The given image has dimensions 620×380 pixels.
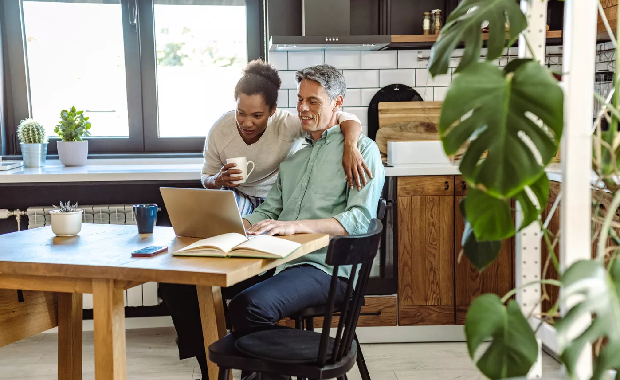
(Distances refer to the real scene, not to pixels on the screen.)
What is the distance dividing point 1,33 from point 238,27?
1.40m

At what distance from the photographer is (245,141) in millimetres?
2678

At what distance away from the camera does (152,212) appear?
2014 millimetres

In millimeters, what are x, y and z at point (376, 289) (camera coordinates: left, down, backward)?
(-356, 529, -3117)

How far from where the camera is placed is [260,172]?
2.69 m

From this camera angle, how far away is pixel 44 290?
1599 millimetres

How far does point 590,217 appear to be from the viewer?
1199mm

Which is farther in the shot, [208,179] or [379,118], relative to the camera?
[379,118]

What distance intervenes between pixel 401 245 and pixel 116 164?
1763 millimetres

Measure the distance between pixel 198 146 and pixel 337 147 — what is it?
1522 millimetres

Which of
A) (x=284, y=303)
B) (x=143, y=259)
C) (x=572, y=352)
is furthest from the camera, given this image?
(x=284, y=303)

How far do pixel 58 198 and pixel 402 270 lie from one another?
194cm

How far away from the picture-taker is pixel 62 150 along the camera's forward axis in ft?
10.8

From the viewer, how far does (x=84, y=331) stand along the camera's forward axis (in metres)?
3.31

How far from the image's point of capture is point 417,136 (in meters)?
3.37

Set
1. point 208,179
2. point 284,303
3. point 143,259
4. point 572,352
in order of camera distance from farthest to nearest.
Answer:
point 208,179
point 284,303
point 143,259
point 572,352

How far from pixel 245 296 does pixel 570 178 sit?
111 centimetres

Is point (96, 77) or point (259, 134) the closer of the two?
point (259, 134)

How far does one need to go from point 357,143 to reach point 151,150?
1.75 meters

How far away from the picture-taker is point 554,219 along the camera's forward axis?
283cm

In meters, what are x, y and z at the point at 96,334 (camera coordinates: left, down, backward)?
(0.56, 0.38, -1.53)

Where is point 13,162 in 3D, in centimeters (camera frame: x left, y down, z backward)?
(169, -16, -334)

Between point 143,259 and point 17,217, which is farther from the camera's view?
point 17,217
